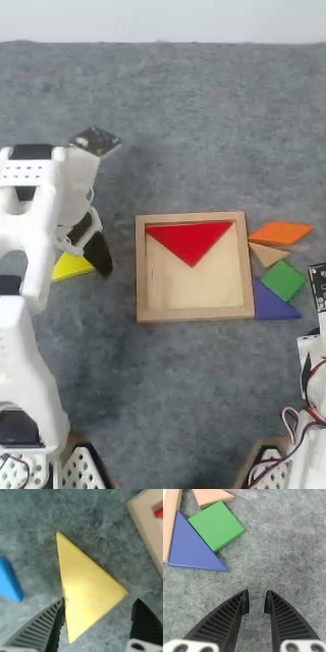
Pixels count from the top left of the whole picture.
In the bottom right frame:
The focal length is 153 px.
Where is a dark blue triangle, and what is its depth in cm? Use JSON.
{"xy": [191, 548], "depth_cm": 12.8}
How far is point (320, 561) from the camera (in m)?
0.167
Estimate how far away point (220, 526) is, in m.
0.138
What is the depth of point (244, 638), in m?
0.138
